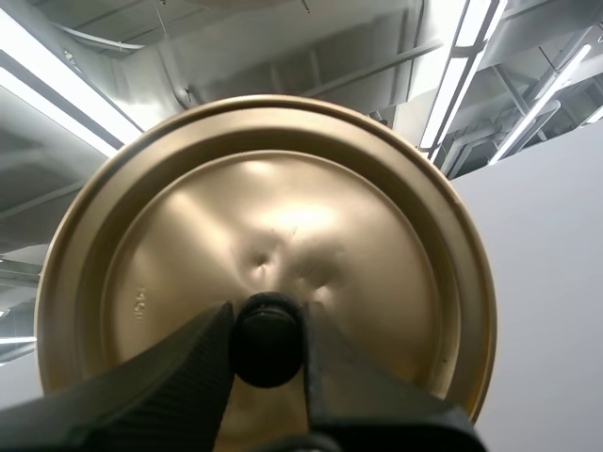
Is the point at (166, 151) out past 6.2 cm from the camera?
yes

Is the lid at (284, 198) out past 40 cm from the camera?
no

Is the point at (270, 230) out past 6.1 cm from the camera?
yes

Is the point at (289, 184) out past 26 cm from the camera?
no

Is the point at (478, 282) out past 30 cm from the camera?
no

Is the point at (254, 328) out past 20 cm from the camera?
no

